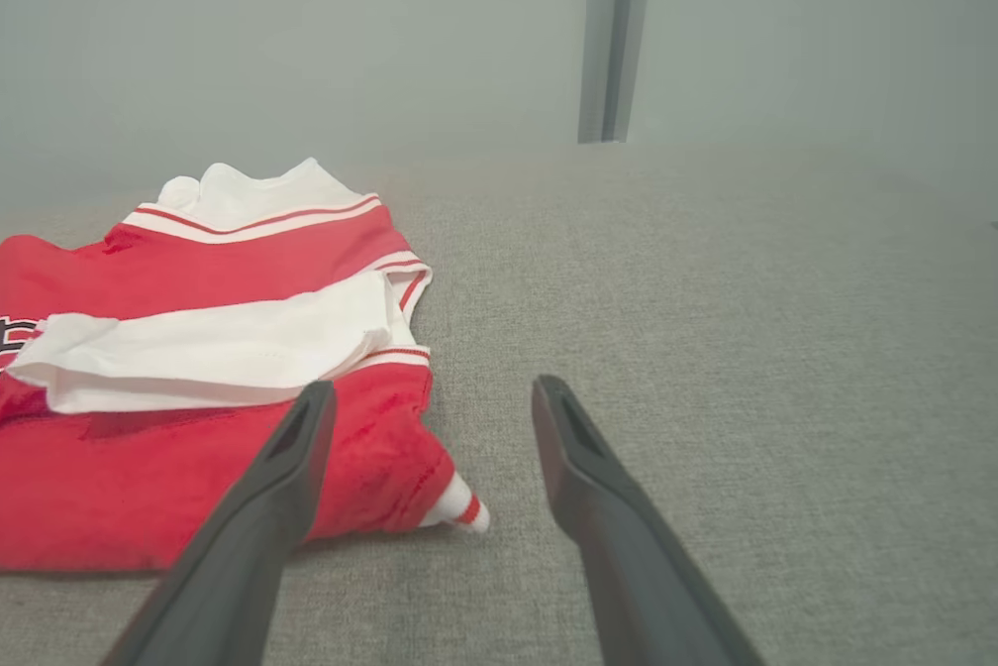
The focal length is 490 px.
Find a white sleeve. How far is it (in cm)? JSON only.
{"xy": [237, 355], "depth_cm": 17.1}
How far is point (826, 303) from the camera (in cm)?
20.3
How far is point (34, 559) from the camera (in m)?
0.149
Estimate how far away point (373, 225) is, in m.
0.263
